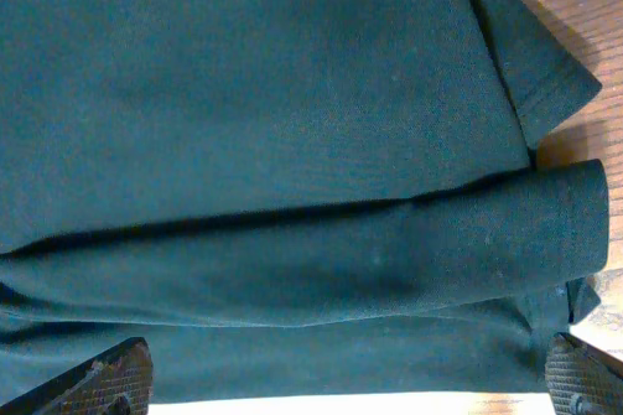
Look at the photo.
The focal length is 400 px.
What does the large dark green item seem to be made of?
Fabric

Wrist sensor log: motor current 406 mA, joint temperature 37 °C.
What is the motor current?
The motor current is 406 mA.

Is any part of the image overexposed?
Yes, along the bottom edge

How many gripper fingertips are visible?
Two

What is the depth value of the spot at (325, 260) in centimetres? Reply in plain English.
Roughly 21 centimetres.

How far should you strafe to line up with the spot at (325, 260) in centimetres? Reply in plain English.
It's 1 centimetre to the left.

